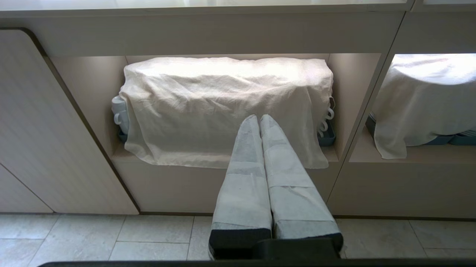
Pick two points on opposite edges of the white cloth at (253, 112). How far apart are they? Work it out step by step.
True size ≈ 67.7 cm
Edges: (128, 112), (327, 113)
Size in the image = √((327 − 128)² + (113 − 112)²) = 199 px
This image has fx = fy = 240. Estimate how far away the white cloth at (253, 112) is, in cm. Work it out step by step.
Distance from the camera = focal length × true size / size in the image = 240 × 67.7 / 199 = 81.6 cm
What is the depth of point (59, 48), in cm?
57.8
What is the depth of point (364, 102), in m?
0.660
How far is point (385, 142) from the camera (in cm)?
85.2
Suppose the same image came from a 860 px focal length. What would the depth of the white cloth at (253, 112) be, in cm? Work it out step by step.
Distance from the camera = focal length × true size / size in the image = 860 × 67.7 / 199 = 292.6 cm
